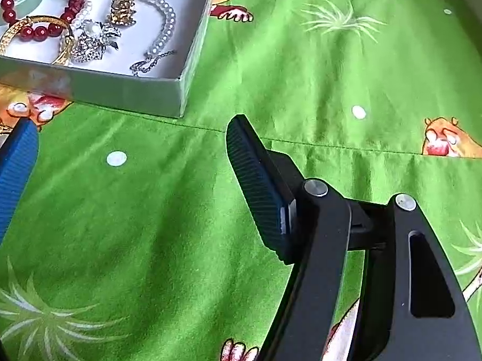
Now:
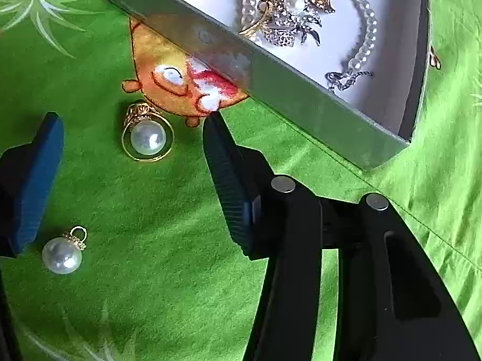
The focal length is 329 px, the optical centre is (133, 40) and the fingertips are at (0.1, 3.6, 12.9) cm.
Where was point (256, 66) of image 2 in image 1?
[74, 81]
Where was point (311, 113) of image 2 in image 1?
[120, 96]
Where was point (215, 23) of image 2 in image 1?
[40, 65]
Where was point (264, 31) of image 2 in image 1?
[74, 56]
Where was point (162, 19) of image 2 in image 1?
[10, 76]
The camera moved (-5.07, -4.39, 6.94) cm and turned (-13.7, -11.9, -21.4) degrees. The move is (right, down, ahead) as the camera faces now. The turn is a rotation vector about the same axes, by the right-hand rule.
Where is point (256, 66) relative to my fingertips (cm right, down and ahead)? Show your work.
In image 1: (74, 81)
Lens distortion: too large to triangulate
Estimated depth ≈ 12.5 cm
Right of the camera ≈ 4.9 cm
Down from the camera ≈ 1.0 cm
Offset = (right, down, depth) - fingertips = (4.9, 1.0, 12.5) - (0.1, 3.6, 12.9) = (4.8, -2.6, -0.4) cm
Between the fingers? no
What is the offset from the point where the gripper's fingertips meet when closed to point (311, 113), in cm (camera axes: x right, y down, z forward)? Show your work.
In image 1: (120, 96)
Lens distortion: too large to triangulate
Estimated depth ≈ 11.8 cm
Right of the camera ≈ 7.2 cm
Down from the camera ≈ 3.0 cm
Offset = (right, down, depth) - fingertips = (7.2, 3.0, 11.8) - (0.1, 3.6, 12.9) = (7.1, -0.6, -1.1) cm
Between the fingers? no
